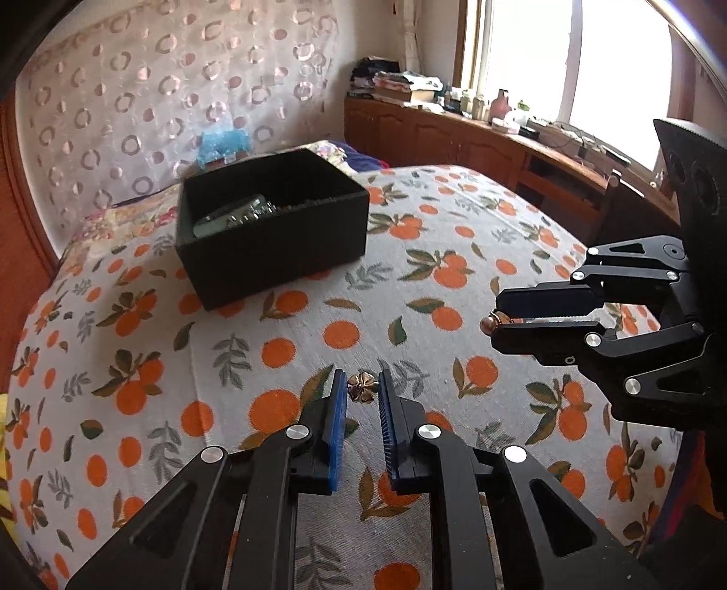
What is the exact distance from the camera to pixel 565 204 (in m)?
0.909

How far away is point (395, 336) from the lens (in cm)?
16.9

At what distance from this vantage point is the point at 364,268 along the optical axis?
0.682 ft

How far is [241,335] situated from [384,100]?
196.1 centimetres

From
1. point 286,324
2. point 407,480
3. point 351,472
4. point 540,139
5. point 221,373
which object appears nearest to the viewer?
point 407,480

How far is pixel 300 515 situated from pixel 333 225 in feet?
0.552

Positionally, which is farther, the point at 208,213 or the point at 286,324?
the point at 208,213

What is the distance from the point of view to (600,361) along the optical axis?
0.078m

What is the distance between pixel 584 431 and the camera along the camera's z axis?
0.408 ft

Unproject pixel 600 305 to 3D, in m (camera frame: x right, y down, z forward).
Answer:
(0.123, -0.002, 0.106)

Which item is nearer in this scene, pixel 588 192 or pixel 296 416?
pixel 296 416

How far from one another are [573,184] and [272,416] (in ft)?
4.445

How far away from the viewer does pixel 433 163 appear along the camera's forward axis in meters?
1.421

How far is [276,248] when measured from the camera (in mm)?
167

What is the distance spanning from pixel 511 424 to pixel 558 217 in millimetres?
1251

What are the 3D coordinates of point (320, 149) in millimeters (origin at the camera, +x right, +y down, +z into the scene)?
(-215, -800, 1233)

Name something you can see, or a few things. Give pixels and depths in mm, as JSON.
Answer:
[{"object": "small flower-shaped gold ornament", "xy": [361, 386], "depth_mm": 125}]

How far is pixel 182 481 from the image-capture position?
4.8 cm
